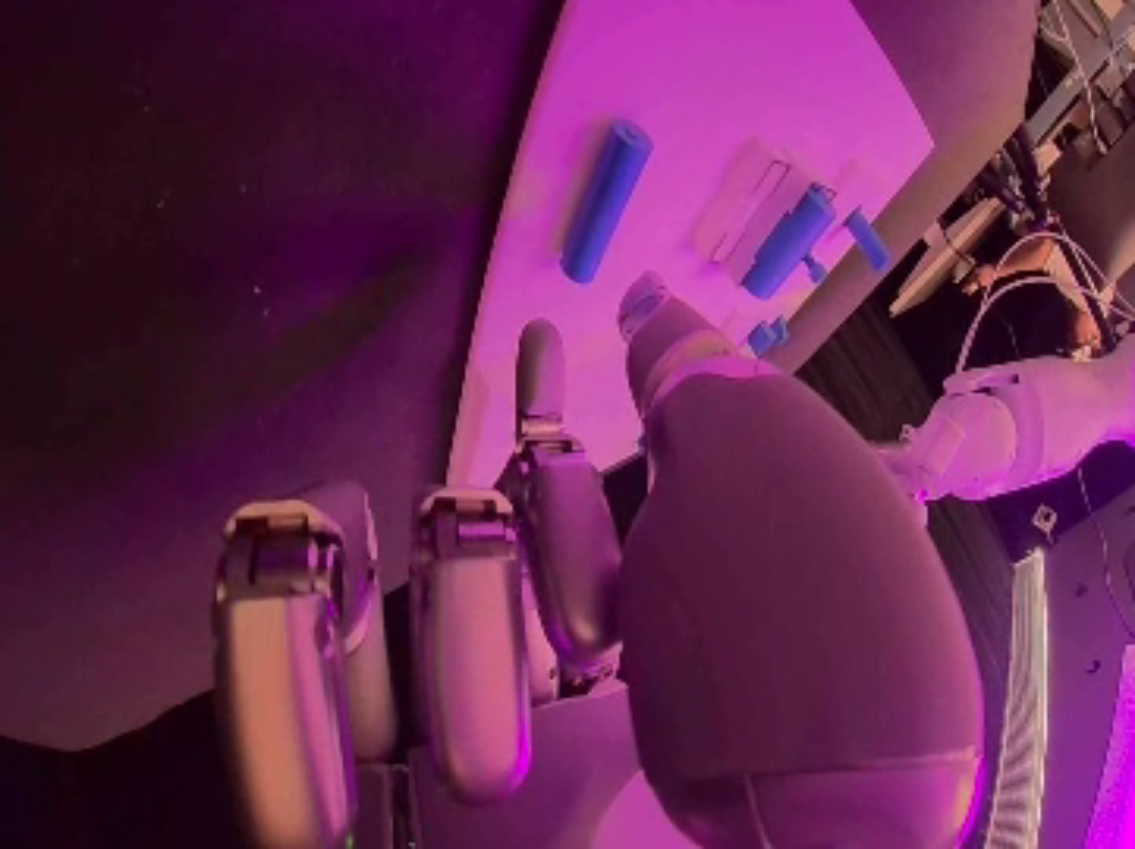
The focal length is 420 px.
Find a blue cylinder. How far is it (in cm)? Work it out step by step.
Position in the image: (627, 149)
Edges: (569, 274), (637, 125)
Span in pixels = sqrt((637 - 569)^2 + (274 - 125)^2) = 164 px
True span ≈ 4.7 cm
Depth = focal length * true span / span in pixels = 420 * 4.7 / 164 = 12.0 cm
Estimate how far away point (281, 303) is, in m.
0.10
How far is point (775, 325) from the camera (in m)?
0.37
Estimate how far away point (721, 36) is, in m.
0.11
